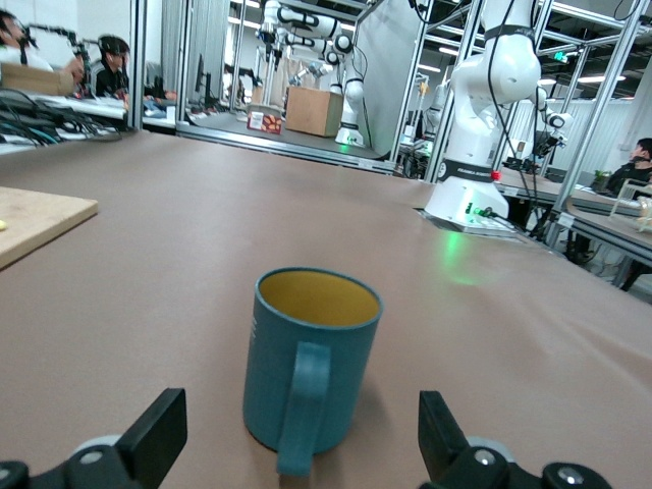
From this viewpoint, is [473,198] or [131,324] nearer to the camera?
[131,324]

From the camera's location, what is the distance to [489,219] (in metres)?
0.964

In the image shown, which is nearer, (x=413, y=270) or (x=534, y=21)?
(x=413, y=270)

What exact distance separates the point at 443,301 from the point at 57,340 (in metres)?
0.418

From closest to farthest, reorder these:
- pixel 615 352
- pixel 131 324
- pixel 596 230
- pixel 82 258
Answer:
1. pixel 131 324
2. pixel 82 258
3. pixel 615 352
4. pixel 596 230

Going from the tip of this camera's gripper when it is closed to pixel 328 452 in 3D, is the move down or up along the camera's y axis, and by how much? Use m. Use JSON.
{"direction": "down", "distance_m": 0.068}

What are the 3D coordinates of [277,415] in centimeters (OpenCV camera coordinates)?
(-3.0, 9.7, 23.0)

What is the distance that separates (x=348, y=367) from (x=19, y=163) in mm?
835

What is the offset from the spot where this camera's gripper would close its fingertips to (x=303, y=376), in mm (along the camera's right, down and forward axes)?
(-3, 1, 32)

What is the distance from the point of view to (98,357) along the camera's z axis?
0.292m

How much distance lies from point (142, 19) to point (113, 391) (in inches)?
57.19

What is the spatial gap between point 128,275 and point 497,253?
678 millimetres

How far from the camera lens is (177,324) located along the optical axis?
0.352 meters

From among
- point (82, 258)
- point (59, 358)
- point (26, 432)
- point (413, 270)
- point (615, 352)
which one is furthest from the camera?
point (413, 270)

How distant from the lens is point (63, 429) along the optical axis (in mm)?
230

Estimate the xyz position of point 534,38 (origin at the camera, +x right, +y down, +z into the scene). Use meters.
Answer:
(0.437, -0.449, 0.834)

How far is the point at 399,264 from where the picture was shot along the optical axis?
621 mm

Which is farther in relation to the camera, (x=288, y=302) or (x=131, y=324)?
(x=131, y=324)

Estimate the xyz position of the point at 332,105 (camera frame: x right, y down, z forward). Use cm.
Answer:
(2.5, -101.6, 279.3)

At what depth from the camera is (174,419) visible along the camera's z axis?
0.139m

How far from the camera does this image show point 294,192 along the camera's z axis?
987 mm

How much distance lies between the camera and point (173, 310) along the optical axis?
1.228 feet

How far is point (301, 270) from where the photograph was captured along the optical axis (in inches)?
10.99

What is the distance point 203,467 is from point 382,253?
479 millimetres

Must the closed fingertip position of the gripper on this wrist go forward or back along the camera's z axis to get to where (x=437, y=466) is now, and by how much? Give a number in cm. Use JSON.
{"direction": "back", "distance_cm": 4.3}

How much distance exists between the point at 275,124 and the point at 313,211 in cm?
182.7

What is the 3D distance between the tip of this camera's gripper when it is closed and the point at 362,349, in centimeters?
7.3
